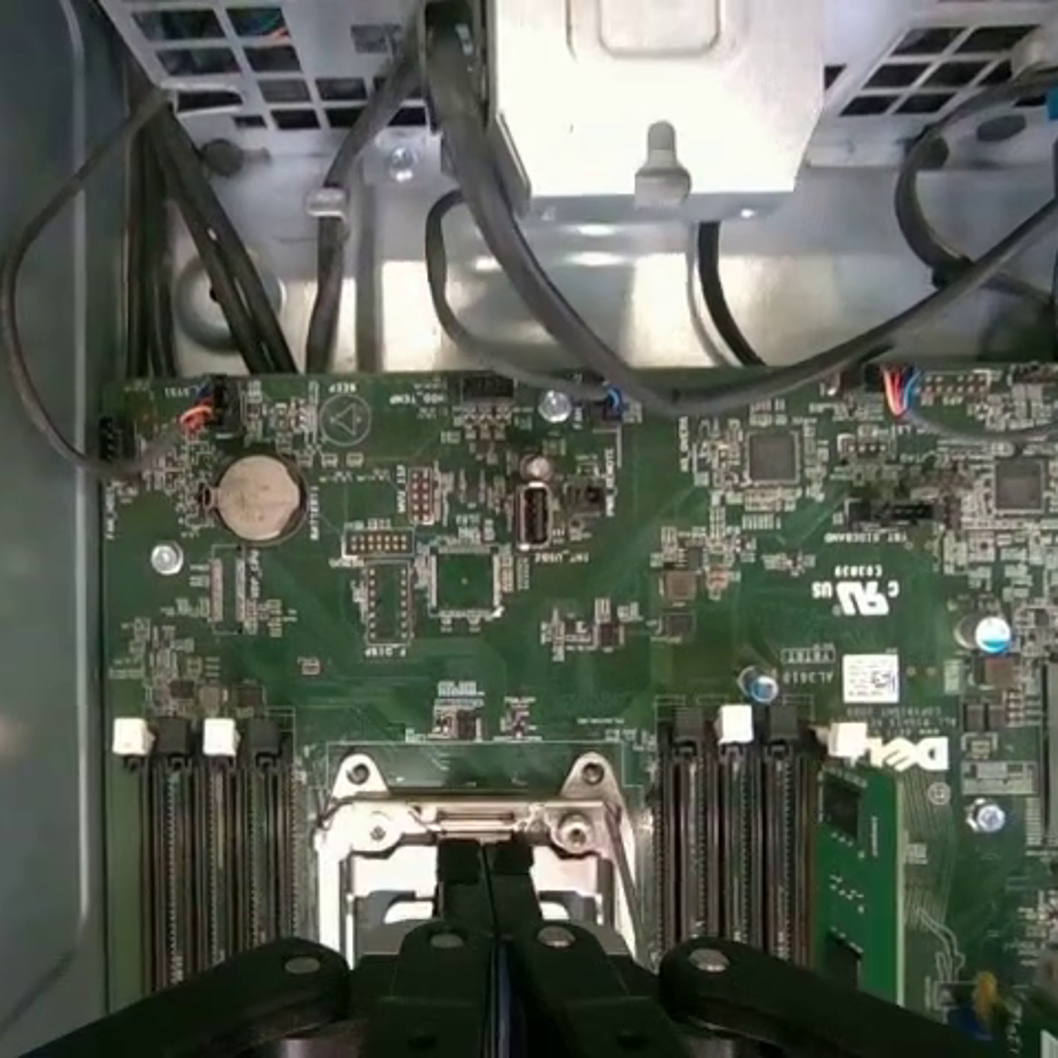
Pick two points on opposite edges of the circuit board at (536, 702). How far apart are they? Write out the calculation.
Real size ~ 22.4 cm
Opposite edges: (107, 697), (1044, 709)
Apparent size = sqrt((1044 - 107)**2 + (709 - 697)**2) = 937 px
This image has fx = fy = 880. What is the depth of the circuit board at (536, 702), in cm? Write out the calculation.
Distance = focal length * real size / apparent size = 880 * 22.4 / 937 = 21.0 cm
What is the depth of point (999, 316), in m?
0.217
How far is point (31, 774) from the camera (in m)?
0.183
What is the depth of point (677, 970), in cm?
10.5
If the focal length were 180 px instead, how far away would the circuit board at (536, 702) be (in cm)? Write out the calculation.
Distance = focal length * real size / apparent size = 180 * 22.4 / 937 = 4.3 cm
